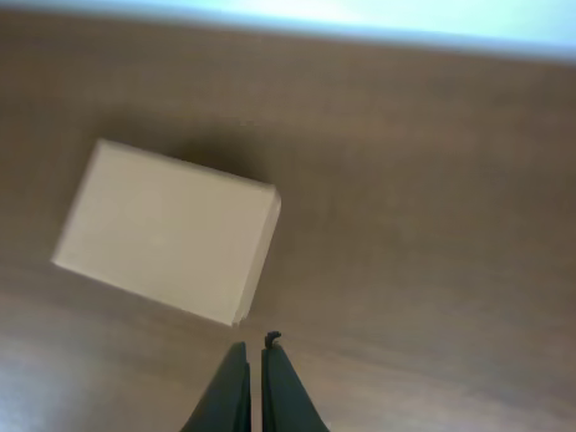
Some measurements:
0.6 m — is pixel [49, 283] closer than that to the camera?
yes
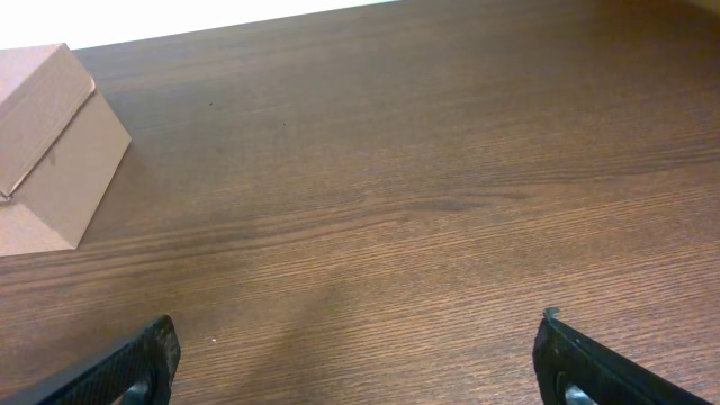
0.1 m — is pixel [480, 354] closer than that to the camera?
no
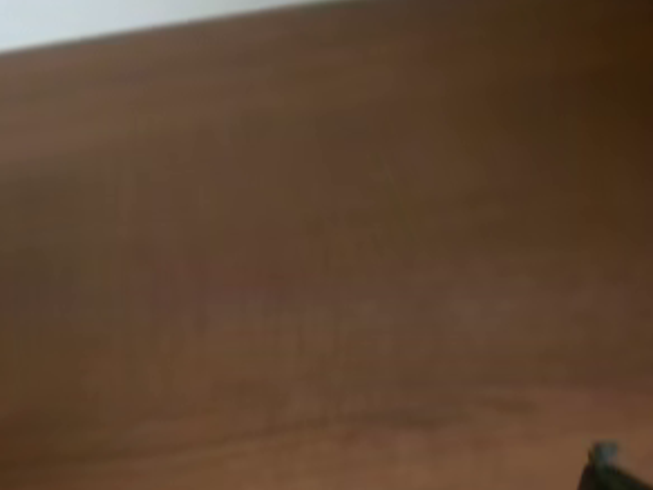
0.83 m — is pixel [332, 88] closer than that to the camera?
yes
